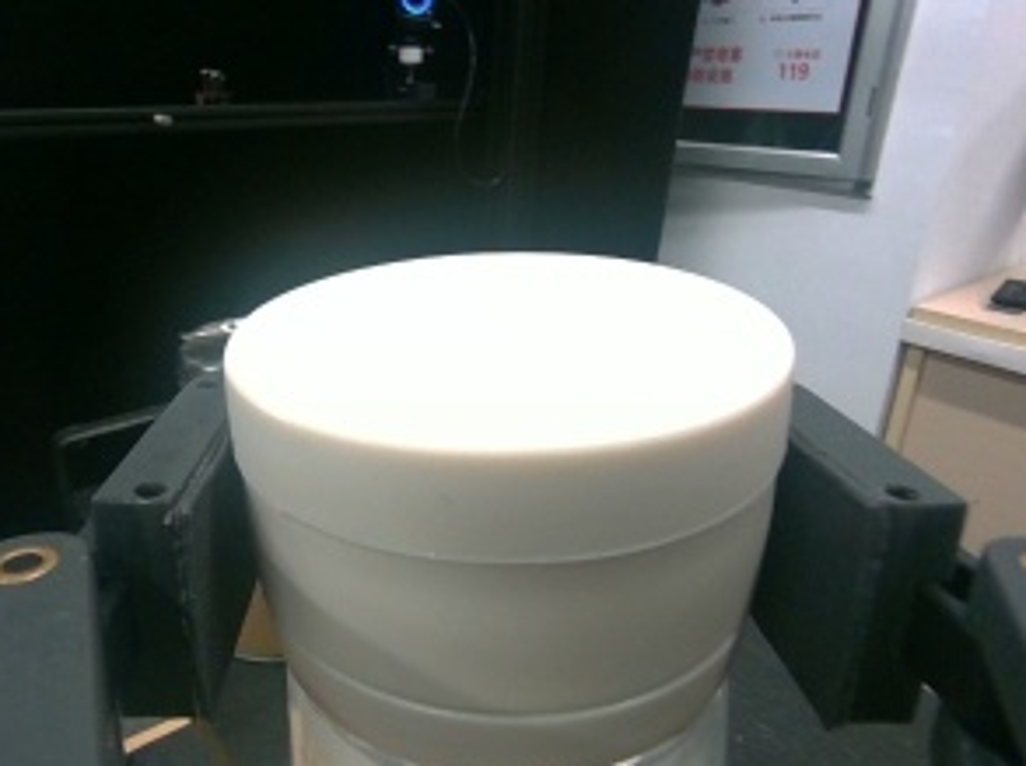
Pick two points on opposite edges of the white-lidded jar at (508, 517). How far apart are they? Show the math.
True size ≈ 4.7 cm
Endpoints: (253, 517), (768, 517)
Size in the image = 768 − 253 = 515 px
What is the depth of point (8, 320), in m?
1.152
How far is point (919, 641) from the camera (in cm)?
7.0
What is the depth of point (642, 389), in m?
0.063
